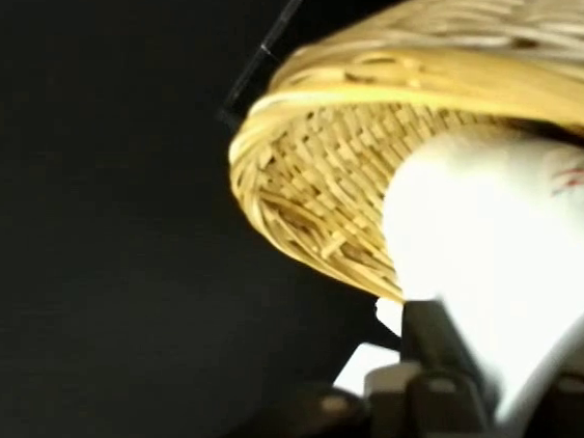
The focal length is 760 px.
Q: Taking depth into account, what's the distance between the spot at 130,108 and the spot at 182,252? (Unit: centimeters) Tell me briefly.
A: The distance of the spot at 130,108 from the spot at 182,252 is about 9.3 centimeters.
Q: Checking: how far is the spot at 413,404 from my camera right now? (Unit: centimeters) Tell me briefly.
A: The range from the camera to the spot at 413,404 is 12.1 centimeters.
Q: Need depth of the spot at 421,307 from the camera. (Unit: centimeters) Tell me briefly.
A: Measured from the camera, the spot at 421,307 is 16.0 centimeters away.
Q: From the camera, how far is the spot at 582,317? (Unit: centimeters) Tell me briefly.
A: The depth of the spot at 582,317 is 12.9 centimeters.
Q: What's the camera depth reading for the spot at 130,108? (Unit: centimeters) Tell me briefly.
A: From the lens, the spot at 130,108 is about 46.5 centimeters away.
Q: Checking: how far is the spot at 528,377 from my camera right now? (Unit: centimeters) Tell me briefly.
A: The depth of the spot at 528,377 is 12.5 centimeters.
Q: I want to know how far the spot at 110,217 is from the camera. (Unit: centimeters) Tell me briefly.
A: In camera coordinates, the spot at 110,217 has a depth of 47.2 centimeters.
